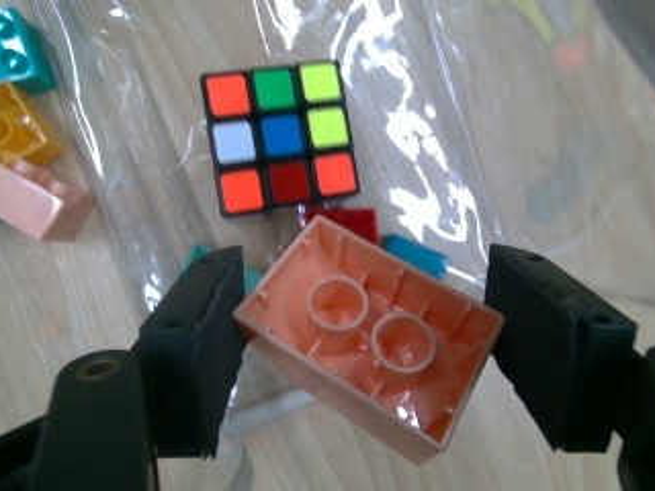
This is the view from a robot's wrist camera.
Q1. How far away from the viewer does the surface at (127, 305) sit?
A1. around 8.5in

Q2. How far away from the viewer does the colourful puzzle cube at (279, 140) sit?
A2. around 6.8in

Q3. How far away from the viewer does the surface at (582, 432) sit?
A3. around 2.8in

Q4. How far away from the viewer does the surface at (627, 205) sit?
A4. around 10.4in

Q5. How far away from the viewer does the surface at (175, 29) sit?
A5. around 8.7in

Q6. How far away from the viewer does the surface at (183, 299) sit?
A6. around 3.0in

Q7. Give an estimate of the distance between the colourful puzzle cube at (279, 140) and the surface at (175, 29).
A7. around 4.0in

